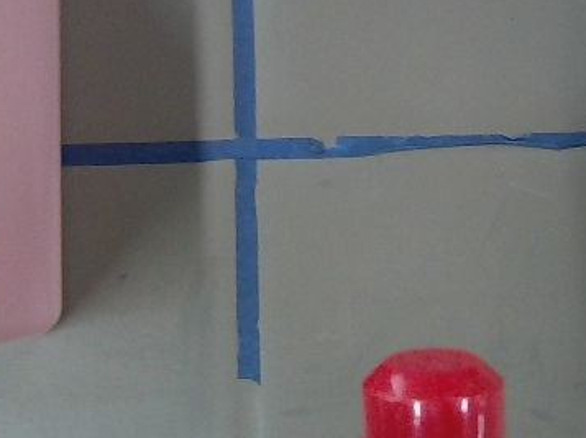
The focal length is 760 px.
The estimated depth of the point at 206,94 from the camera is 36.0 cm.
The real-world distance between the point at 155,322 and the point at 452,91 is approximately 17.2 cm.
The point at 171,94 appears at a camera distance of 36.1 cm.
The Euclidean distance from the point at 555,31 to the point at 171,94 measures 18.1 cm.
In camera coordinates, the point at 424,63 has a depth of 35.4 cm.
The Euclidean distance from the point at 206,94 to the point at 424,63 measures 10.2 cm.
The point at 452,91 is at a depth of 35.2 cm.
